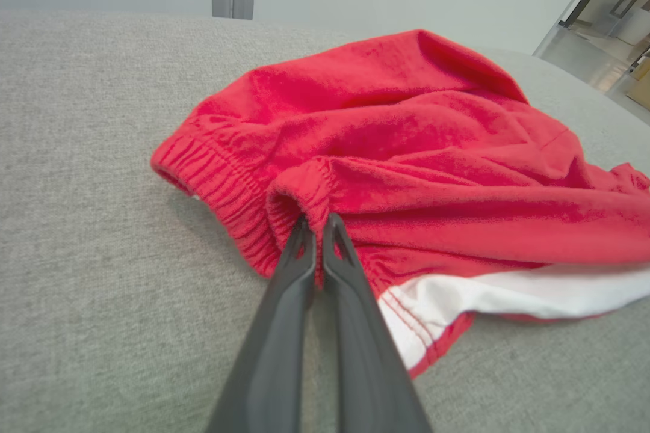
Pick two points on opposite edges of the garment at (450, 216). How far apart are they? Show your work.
Real size: about 20.5 cm
Endpoints: (237, 79), (599, 313)
Apparent size = sqrt((599 - 237)^2 + (313 - 79)^2) = 431 px
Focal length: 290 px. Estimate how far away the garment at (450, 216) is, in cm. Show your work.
Depth = focal length * real size / apparent size = 290 * 20.5 / 431 = 13.8 cm
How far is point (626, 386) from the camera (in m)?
0.124
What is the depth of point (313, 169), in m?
0.102
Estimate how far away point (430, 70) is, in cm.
17.8
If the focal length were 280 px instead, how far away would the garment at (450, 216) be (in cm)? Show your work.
Depth = focal length * real size / apparent size = 280 * 20.5 / 431 = 13.3 cm
